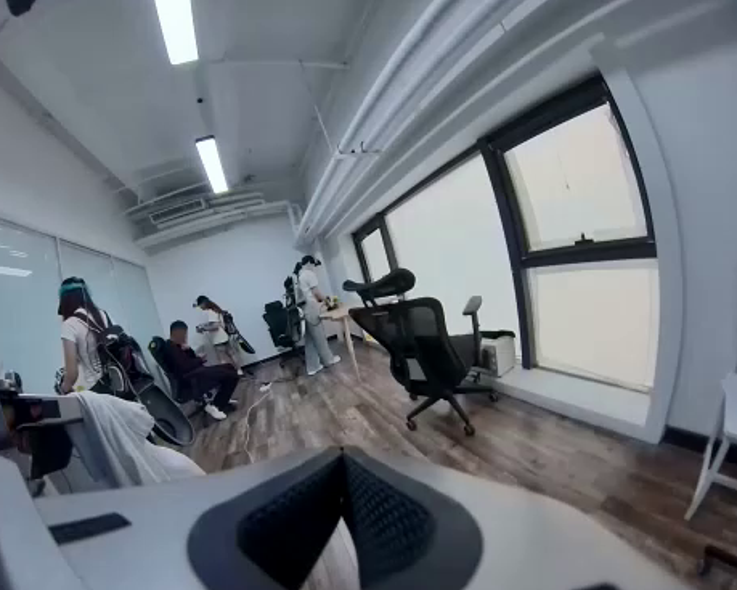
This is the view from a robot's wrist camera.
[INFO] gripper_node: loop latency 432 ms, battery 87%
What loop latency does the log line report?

432 ms

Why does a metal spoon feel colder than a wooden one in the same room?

Metal conducts heat away from your hand faster than wood does.

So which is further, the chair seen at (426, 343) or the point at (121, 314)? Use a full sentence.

In this photo, of the chair seen at (426, 343) and the point at (121, 314), the more distant one is the point at (121, 314).

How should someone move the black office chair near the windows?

Hold it by the backrest and roll it slowly on its wheels, keeping clear of the table.

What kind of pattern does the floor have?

Wood grain planks

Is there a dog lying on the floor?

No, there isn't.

